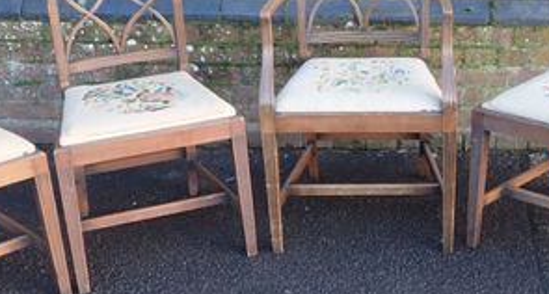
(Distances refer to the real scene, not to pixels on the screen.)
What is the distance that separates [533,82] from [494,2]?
0.67 m

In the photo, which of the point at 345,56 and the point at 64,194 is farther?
the point at 345,56

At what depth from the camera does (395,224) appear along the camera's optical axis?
3.35m

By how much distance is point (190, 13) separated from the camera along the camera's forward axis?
12.3ft

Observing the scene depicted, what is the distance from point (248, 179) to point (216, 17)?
88 centimetres

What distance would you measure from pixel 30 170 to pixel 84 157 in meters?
0.16

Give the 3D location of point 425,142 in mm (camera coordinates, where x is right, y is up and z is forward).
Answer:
(560, 17, 3535)

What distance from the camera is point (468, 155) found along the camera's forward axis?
3.81 m

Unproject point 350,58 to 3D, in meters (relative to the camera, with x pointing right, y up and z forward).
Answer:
(0.27, 0.32, 3.43)

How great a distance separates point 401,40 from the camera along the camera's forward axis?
3.41m

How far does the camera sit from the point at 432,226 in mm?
3330

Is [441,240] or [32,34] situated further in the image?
[32,34]

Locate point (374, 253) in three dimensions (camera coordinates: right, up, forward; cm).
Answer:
(33, -36, 318)

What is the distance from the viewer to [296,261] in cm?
317

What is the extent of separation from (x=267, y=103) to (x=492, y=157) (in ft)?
3.95

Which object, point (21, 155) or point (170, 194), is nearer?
point (21, 155)

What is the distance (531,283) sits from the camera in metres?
2.96

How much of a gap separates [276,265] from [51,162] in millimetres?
1307

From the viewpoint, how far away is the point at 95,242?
3.37 meters

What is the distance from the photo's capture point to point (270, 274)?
10.2 feet

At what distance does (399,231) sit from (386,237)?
0.19ft
